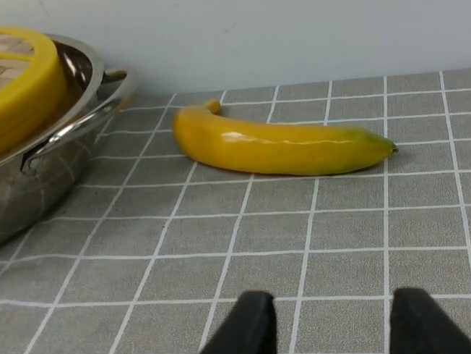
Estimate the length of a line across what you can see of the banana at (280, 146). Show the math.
Physical size ≈ 16.3 cm
Edges: (173, 126), (375, 164)
Apparent size = sqrt((375 - 173)^2 + (164 - 126)^2) = 206 px
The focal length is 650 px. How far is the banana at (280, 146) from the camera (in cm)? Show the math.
Depth = focal length * physical size / apparent size = 650 * 16.3 / 206 = 51.4 cm
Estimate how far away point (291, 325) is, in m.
0.353
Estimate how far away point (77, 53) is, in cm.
50.8
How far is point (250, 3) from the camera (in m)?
0.581
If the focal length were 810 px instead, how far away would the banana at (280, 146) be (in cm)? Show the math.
Depth = focal length * physical size / apparent size = 810 * 16.3 / 206 = 64.1 cm
